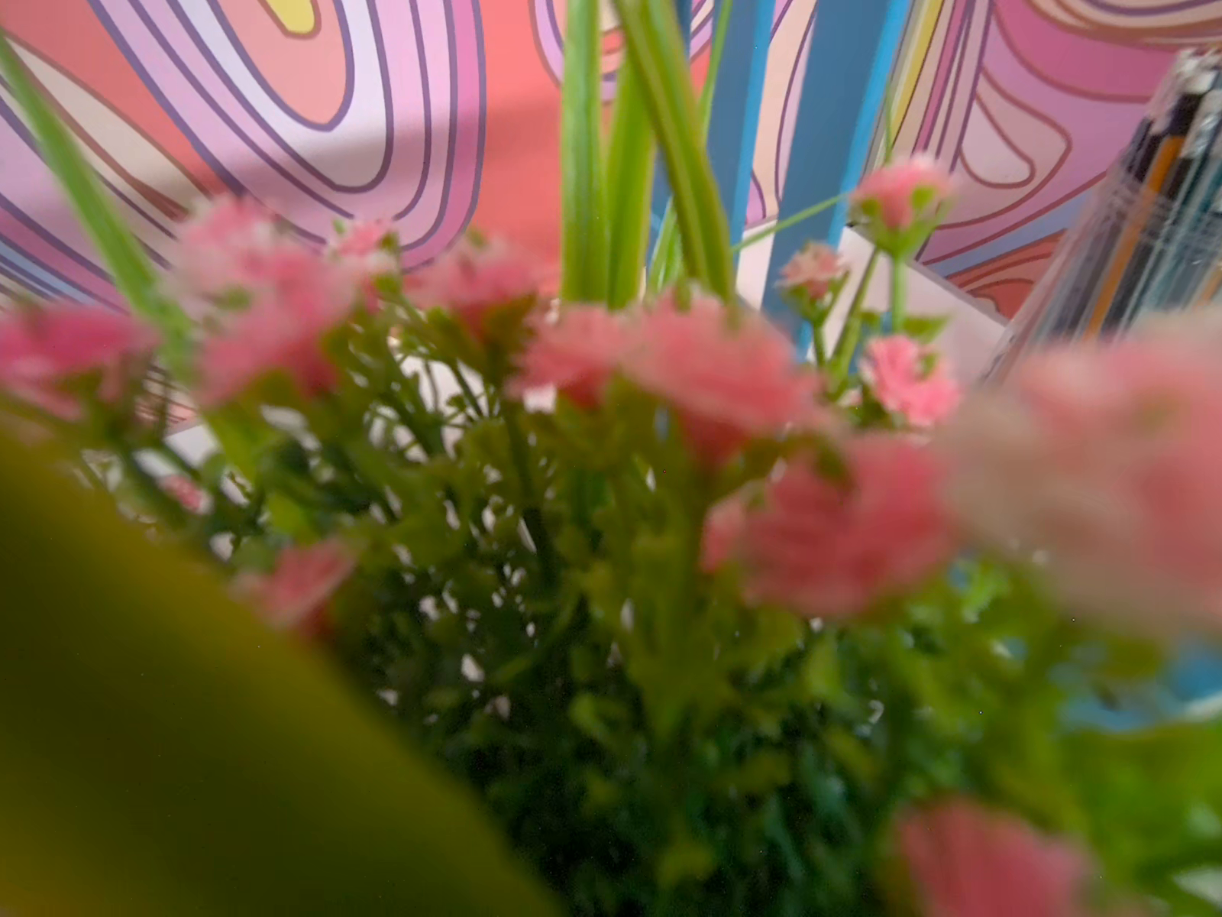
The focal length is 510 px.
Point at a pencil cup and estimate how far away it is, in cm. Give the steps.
Position in the image: (1148, 256)
Endpoints: (1122, 171), (1165, 311)
Apparent size = √((1165 - 1122)² + (311 - 171)²) = 146 px
Real size ≈ 6.1 cm
Distance = focal length · real size / apparent size = 510 · 6.1 / 146 = 21.3 cm
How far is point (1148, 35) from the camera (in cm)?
33.5
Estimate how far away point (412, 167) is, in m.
0.351
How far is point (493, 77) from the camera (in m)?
0.343
